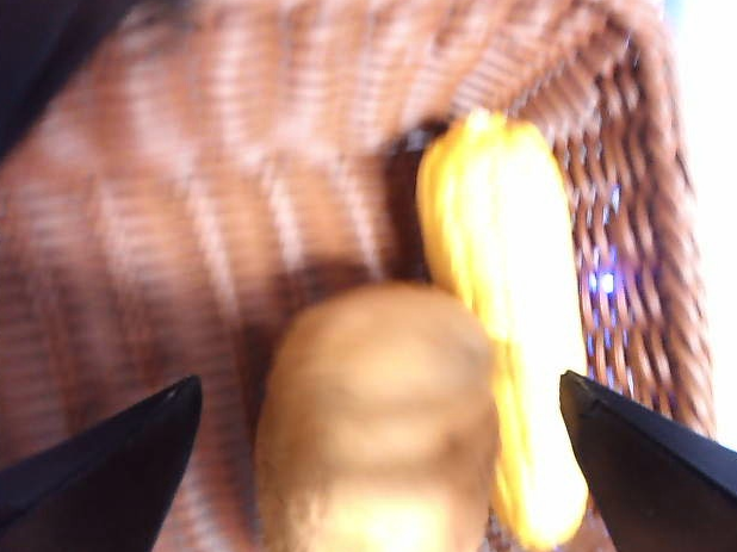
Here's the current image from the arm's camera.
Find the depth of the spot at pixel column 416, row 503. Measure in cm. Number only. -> 13.7
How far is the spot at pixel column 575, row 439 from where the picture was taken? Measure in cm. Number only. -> 12.4
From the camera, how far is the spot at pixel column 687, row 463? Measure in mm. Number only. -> 87
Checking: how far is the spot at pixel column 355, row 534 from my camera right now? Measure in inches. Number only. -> 5.2
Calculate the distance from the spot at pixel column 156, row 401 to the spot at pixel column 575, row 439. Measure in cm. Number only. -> 9.3
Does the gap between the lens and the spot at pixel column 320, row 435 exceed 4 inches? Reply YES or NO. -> YES
